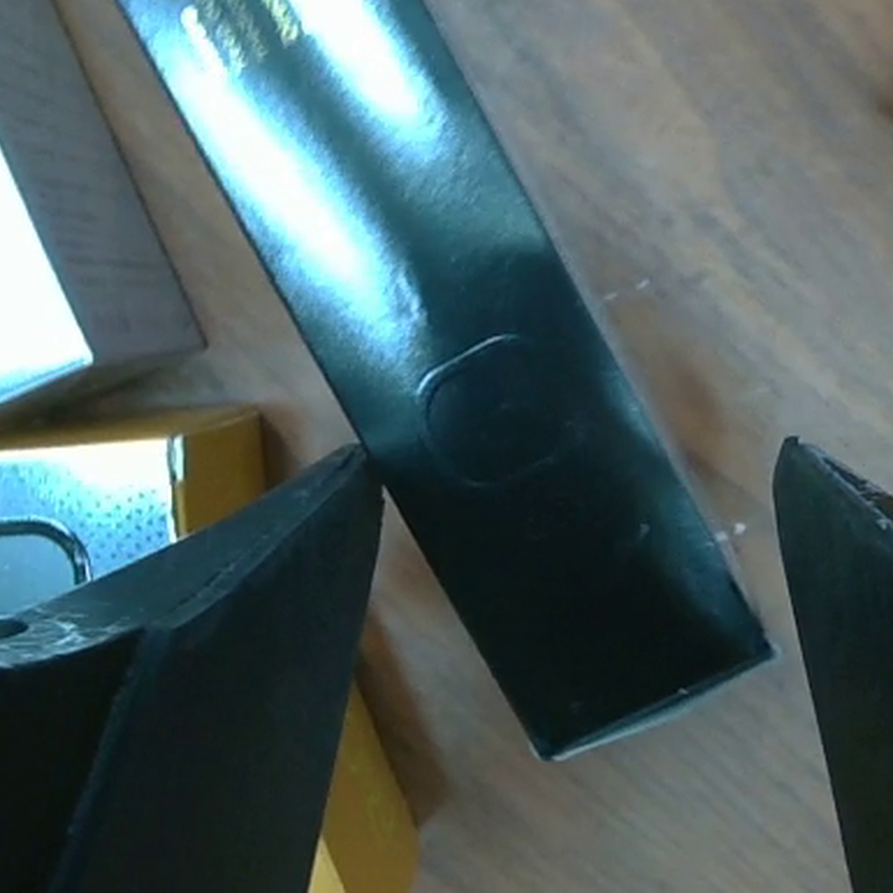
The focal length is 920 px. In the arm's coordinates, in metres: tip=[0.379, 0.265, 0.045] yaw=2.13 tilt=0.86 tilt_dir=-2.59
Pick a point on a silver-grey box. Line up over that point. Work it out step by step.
Silver-grey box: pixel (1, 279)
Going straight down, the gripper lands at: (576, 460)
Offset right in the image ≈ -0.087 m
Offset up in the image ≈ 0.029 m
Image right, in the arm's axes = (cos(yaw), sin(yaw)) = (cos(2.13), sin(2.13)) = (-0.531, 0.848)
Image up, in the arm's axes = (-sin(yaw), cos(yaw)) = (-0.848, -0.531)
Move = offset right × image right + offset up × image up = -0.087 × (-0.531, 0.848) + 0.029 × (-0.848, -0.531) = (0.022, -0.089) m
Target = tip + move = (0.379, 0.265) + (0.022, -0.089) = (0.401, 0.176) m
Length of the move = √(0.022² + (-0.089)²) = 0.092 m
Lined up to begin with (within 0.02 m)? 0.092 ≥ 0.02, so no
